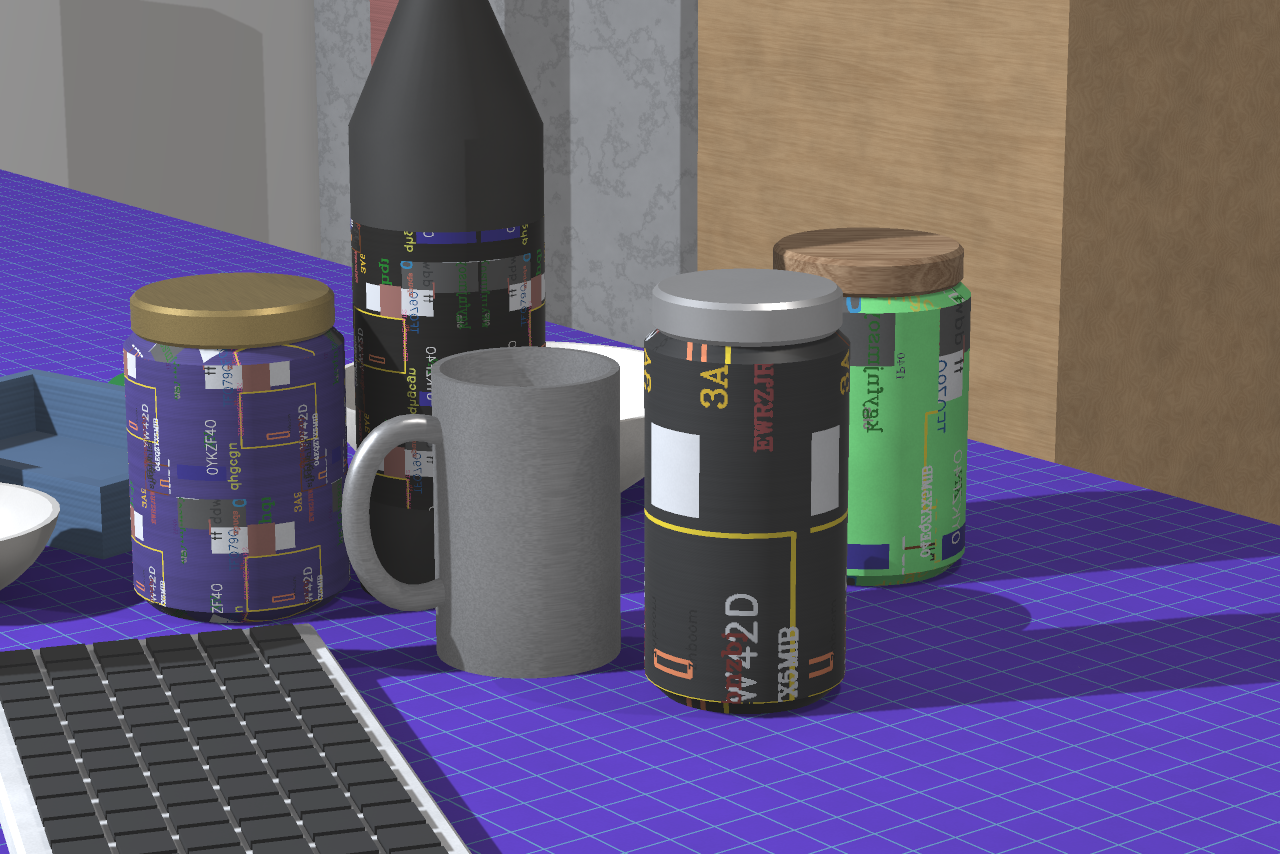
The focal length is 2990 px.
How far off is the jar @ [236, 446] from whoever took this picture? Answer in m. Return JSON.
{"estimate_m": 1.136}

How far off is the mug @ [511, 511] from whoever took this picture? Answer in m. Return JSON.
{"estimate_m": 1.079}

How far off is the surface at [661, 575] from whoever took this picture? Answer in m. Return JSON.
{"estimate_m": 1.054}

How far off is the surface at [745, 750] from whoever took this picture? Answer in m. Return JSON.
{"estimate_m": 1.020}

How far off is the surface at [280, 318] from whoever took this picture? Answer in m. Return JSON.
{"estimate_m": 1.134}

